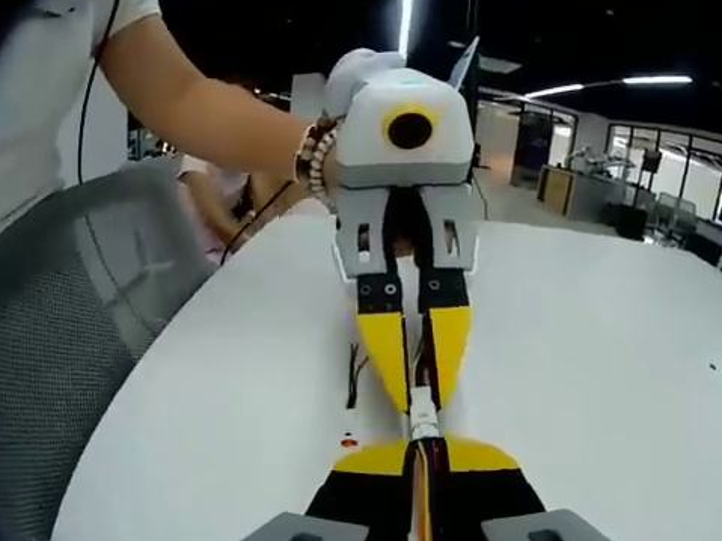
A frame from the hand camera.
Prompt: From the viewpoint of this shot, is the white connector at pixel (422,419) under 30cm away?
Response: Yes

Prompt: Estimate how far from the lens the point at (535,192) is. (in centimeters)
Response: 495.9cm

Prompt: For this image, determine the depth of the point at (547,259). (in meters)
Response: 0.441m

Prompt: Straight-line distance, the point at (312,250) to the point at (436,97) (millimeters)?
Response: 340mm

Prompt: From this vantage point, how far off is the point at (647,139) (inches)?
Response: 149.5in

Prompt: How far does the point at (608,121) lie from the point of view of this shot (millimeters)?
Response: 4388mm

